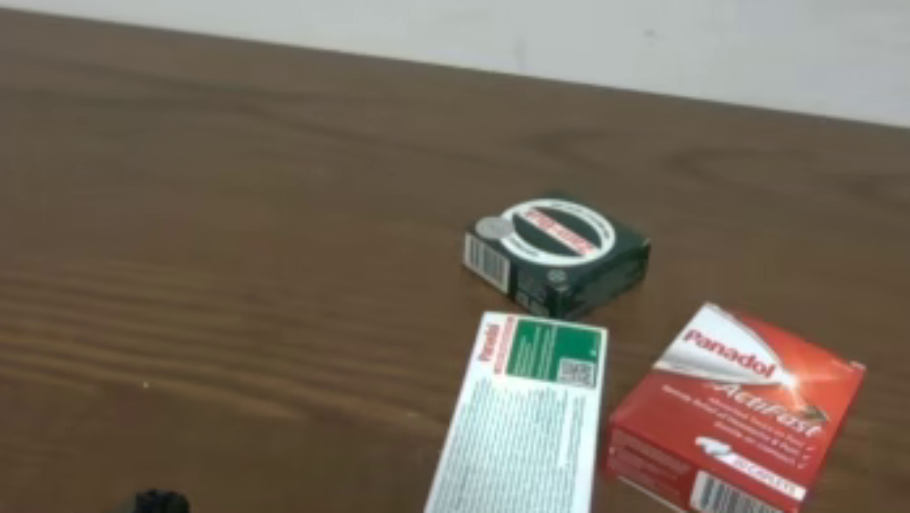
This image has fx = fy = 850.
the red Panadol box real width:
0.067 m
